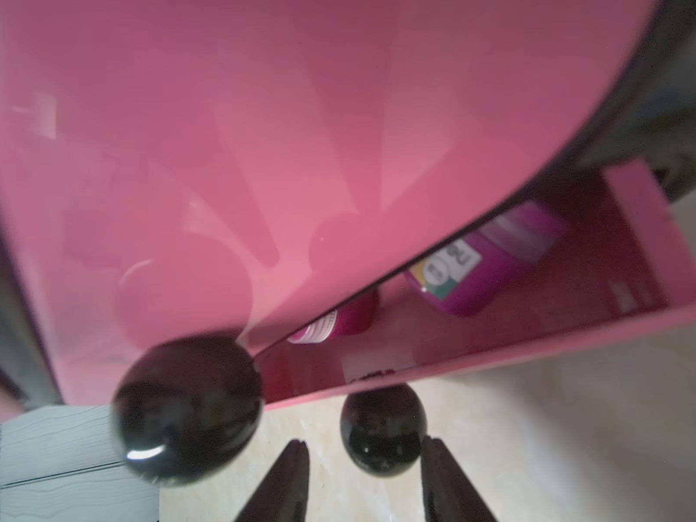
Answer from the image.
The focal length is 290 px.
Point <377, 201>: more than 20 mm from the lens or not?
yes

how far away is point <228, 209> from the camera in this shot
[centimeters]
4.7 cm

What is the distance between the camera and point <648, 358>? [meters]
0.071 m

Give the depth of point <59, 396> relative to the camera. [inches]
3.5 in

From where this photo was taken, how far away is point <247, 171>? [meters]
0.043 m

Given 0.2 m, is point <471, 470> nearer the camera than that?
yes

